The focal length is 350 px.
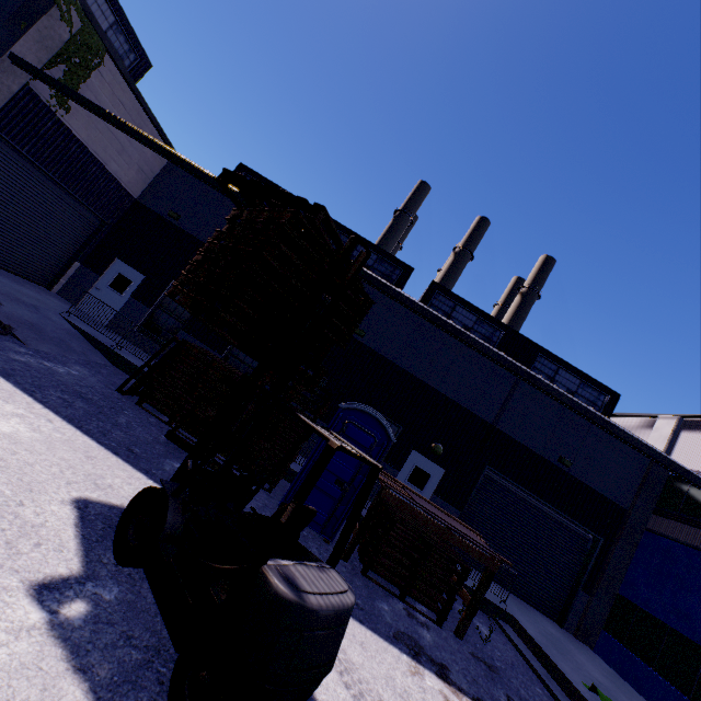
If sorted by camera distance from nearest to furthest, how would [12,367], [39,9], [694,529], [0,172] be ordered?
[12,367] → [39,9] → [0,172] → [694,529]

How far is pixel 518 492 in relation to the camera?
13.8 metres

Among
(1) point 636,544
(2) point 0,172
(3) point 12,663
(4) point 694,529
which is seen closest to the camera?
(3) point 12,663

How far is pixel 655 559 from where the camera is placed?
12.6 metres

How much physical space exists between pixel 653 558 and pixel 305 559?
1572cm

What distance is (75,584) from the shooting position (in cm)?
305

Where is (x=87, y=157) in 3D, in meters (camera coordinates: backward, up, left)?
(-12.15, 6.70, 9.13)

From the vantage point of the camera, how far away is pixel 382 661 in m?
4.78

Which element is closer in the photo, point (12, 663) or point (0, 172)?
point (12, 663)

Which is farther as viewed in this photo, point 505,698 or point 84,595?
point 505,698

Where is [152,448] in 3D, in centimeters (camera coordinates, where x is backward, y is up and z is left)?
(-673, -188, 380)

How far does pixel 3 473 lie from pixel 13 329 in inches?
236

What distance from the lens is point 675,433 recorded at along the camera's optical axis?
1462 centimetres

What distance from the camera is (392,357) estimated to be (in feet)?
46.5

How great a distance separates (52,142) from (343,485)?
13593 millimetres

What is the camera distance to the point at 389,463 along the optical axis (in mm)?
13445

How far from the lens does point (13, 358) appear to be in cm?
671

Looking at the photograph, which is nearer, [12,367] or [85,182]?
[12,367]

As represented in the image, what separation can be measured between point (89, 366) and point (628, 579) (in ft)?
63.5

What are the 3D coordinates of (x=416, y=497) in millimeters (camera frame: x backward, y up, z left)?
(-8336, -3504, -1576)

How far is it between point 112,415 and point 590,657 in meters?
15.4

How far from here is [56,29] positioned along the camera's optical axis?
369 inches

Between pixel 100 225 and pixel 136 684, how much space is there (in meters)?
16.3
